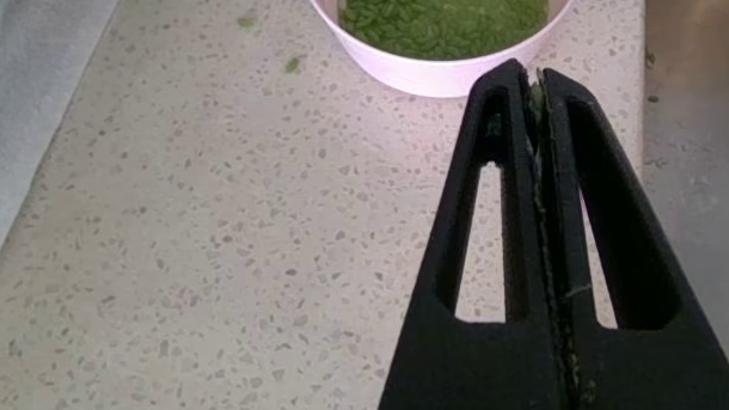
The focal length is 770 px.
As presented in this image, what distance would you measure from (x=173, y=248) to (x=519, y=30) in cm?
15.8

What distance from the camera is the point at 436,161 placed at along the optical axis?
0.987ft

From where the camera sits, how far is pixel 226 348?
27.9cm

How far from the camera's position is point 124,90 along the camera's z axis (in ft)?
1.082

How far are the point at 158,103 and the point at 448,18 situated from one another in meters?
0.124

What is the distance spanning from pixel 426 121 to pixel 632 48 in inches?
3.60

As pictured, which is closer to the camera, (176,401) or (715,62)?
(176,401)

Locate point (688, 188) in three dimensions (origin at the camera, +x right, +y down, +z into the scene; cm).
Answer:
(20.5, -1.0, 46.9)

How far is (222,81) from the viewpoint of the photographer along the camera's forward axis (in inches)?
12.87

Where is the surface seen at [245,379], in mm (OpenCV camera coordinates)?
(-39, 58, 273)

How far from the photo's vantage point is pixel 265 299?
0.285 meters

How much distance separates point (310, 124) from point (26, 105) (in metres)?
0.115

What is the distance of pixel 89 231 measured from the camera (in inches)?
12.00

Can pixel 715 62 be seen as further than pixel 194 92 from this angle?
Yes

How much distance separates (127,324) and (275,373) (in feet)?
0.186

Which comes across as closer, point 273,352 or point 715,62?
point 273,352

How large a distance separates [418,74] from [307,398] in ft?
0.394

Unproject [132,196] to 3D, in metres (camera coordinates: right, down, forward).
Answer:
(-0.088, -0.004, 0.309)

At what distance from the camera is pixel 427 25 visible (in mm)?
314

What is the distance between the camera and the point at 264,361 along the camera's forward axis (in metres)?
0.275

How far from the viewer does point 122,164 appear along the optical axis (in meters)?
0.316
